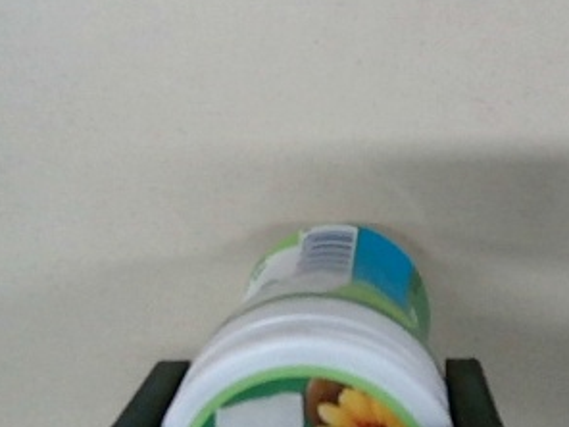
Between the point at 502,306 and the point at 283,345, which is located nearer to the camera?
the point at 283,345

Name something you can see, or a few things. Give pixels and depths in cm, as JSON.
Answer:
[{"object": "cream tray", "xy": [31, 54], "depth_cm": 21.0}]

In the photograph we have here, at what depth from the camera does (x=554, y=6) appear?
0.19m

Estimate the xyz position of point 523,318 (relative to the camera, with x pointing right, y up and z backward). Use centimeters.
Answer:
(6.8, -3.0, -20.9)

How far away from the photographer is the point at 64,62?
209mm

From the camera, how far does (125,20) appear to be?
20.5 cm

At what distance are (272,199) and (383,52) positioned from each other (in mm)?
51

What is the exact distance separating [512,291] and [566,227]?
0.93 inches

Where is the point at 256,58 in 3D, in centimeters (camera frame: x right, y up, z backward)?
(-0.7, 4.3, -20.2)

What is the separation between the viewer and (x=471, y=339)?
212 millimetres

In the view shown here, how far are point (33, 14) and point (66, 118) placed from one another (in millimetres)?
30

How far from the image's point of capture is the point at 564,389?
0.21 meters

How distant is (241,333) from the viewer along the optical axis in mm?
135

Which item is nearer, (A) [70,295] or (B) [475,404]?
(B) [475,404]

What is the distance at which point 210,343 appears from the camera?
0.14 meters

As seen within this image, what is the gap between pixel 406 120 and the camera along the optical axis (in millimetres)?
201

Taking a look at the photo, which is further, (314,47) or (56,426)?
(56,426)

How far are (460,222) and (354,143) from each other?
37 mm
